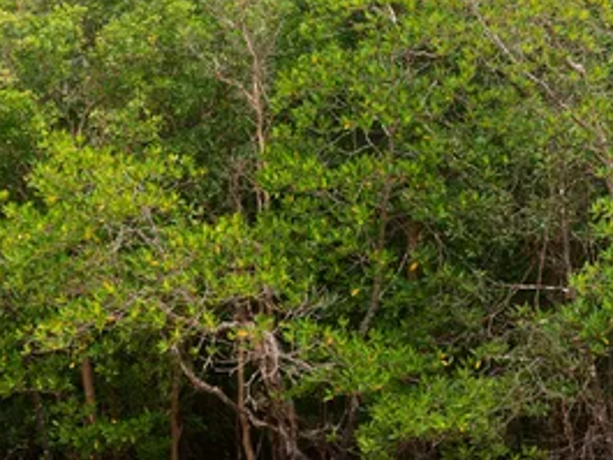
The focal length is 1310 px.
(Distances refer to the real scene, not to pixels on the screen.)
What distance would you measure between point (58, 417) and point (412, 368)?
3.94 m

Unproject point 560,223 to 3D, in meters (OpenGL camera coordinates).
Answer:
(2.38, 0.06, -12.18)

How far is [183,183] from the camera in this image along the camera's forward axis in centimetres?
1289

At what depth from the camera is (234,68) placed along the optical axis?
42.9 ft

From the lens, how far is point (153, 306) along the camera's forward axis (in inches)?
417

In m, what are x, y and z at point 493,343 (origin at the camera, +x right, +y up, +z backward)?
(1.66, -1.00, -11.55)

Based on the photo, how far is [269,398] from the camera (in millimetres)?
11836

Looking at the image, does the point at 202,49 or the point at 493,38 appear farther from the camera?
the point at 202,49

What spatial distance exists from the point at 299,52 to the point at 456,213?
275 cm

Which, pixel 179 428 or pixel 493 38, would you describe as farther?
pixel 179 428

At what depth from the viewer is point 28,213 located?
446 inches

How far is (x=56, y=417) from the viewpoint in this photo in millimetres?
13087

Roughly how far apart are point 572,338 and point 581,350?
21 cm

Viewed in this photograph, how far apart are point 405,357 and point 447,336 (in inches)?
46.1

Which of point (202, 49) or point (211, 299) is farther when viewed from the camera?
point (202, 49)

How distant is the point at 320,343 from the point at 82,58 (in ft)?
14.7

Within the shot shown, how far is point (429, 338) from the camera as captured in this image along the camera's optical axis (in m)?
12.0

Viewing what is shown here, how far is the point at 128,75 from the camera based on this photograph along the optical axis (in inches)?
523

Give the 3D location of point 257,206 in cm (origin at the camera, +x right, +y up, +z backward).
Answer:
(-50, 24, -1340)

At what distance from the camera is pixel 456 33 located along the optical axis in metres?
11.4

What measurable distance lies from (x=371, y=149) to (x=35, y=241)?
3.52m
